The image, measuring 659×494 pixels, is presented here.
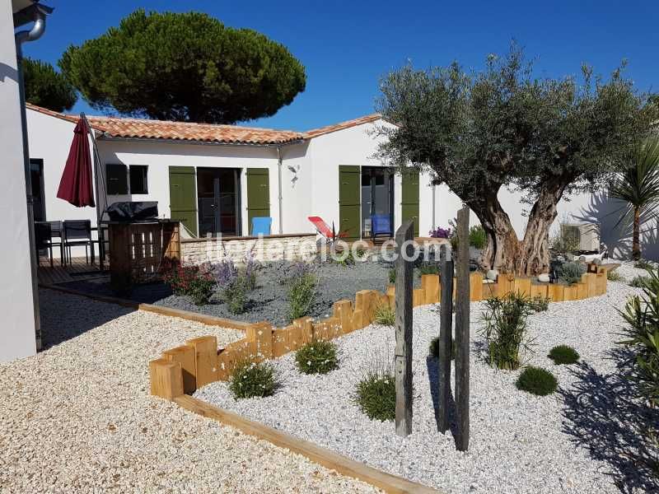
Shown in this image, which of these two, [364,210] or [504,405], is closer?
[504,405]

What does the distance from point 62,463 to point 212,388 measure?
1.16 meters

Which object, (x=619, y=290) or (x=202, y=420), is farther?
(x=619, y=290)

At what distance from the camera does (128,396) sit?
3627mm

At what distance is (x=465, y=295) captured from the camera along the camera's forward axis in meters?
2.69

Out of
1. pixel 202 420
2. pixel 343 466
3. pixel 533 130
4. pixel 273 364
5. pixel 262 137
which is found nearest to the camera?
pixel 343 466

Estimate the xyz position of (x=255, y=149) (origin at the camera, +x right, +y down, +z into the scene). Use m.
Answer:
(-1.78, -2.36, 12.71)

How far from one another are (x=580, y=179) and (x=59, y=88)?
18.8 meters

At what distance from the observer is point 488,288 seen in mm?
6363

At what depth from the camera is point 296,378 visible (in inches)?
156

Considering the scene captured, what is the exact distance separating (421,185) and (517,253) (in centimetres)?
682

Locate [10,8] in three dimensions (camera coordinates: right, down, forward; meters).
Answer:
(-2.62, -1.95, 4.30)

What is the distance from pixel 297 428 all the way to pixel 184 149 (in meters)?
9.69

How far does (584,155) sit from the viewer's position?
620 cm

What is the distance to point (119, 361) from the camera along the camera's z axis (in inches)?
173

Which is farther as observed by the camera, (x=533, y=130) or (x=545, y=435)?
(x=533, y=130)

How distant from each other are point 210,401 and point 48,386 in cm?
130

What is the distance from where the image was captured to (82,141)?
26.7 feet

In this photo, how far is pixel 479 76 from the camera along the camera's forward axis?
6301 millimetres

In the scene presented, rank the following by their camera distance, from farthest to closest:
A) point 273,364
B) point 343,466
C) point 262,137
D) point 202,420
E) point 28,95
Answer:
point 28,95, point 262,137, point 273,364, point 202,420, point 343,466

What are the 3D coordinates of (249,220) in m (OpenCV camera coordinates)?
(-1.94, -0.65, 12.70)

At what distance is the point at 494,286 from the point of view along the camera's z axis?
6.39 meters

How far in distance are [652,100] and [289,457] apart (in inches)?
248
